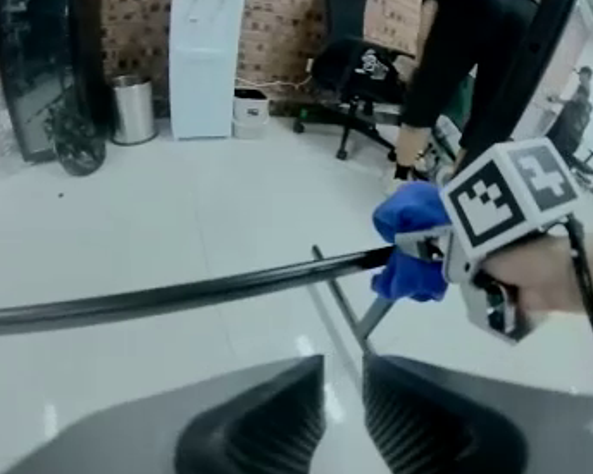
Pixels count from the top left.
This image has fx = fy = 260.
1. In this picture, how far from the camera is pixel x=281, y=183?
approx. 1068 millimeters
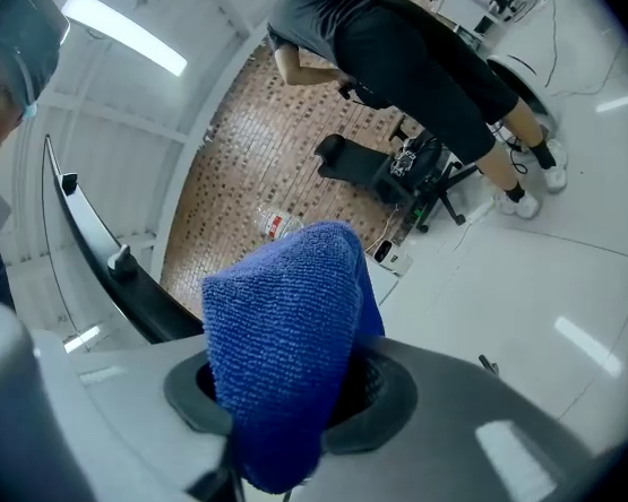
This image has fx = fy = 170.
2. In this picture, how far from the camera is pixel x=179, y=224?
approx. 1712 millimeters
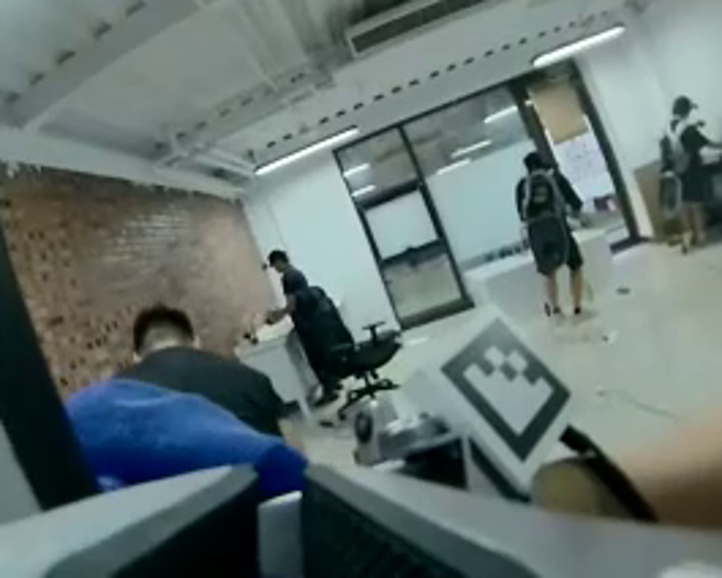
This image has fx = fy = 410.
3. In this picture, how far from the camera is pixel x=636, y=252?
approx. 4181 millimeters
